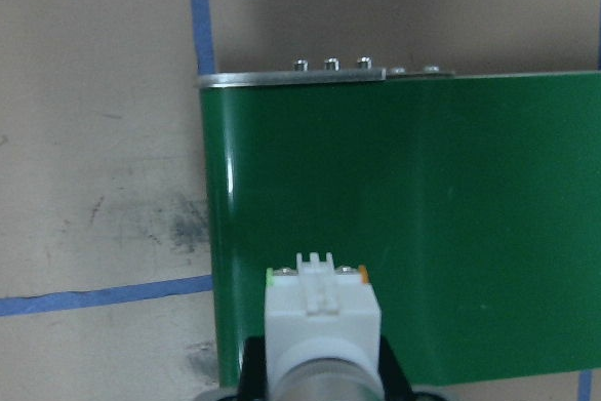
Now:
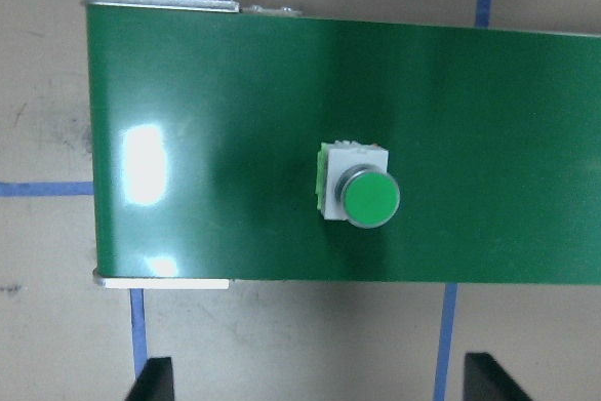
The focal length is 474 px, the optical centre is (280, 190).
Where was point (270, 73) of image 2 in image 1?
[423, 145]
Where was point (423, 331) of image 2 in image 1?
out of view
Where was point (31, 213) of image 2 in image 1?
[113, 324]
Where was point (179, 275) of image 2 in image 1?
hidden
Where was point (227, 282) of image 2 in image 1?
hidden
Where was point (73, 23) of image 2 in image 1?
[154, 100]
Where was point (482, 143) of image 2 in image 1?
out of view
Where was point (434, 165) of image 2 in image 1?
out of view
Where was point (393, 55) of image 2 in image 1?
[560, 111]
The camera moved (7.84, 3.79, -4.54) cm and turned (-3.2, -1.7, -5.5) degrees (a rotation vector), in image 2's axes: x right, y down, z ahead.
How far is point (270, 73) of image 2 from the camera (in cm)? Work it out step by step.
Match in image 1: (423, 145)
Lens distortion: small
With the camera's turn undone = (423, 145) rotated by (3.2, 1.7, 5.5) degrees = (444, 132)
Disparity in x = 444 - 270 = 174 px
Pixels from centre = 444 - 280 = 164 px
Depth = (focal length · move right - pixels from centre · move ahead) / disparity = (474 · 7.84 - 164 · (-4.54)) / 174 = (3716.16 - (-744.56)) / 174 = 4460.72 / 174 = 25.6 cm
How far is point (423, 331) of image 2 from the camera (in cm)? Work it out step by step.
Match in image 1: out of view, so can't triangulate
Estimated depth ≈ 38.0 cm
